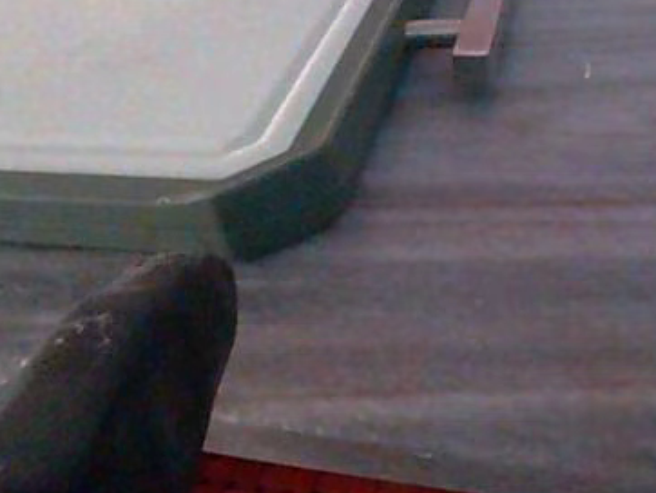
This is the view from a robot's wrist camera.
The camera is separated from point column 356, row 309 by 0.156 meters.
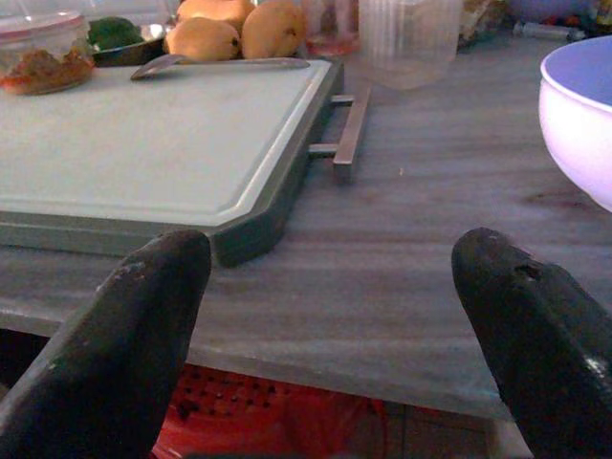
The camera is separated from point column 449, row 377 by 0.127 meters.
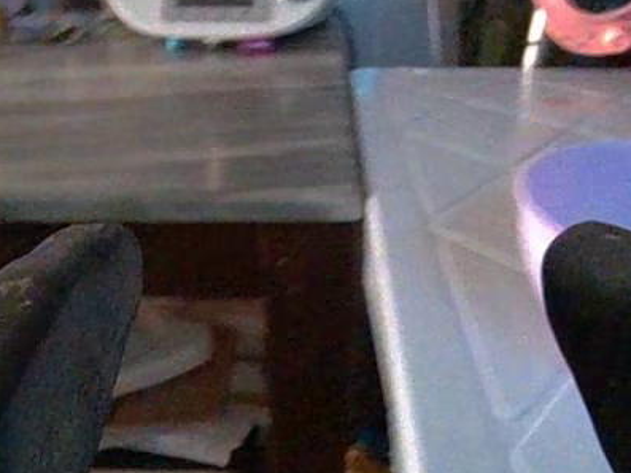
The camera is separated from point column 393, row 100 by 0.561 meters.
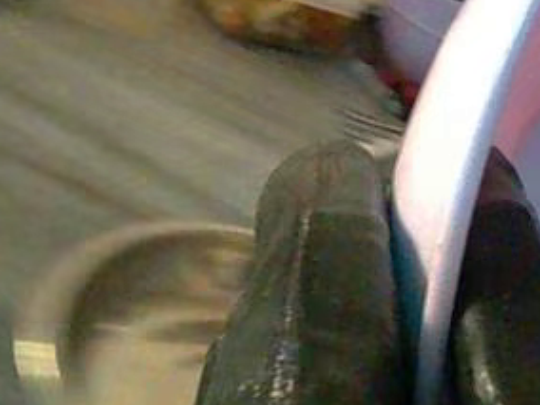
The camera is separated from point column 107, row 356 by 0.221 meters.
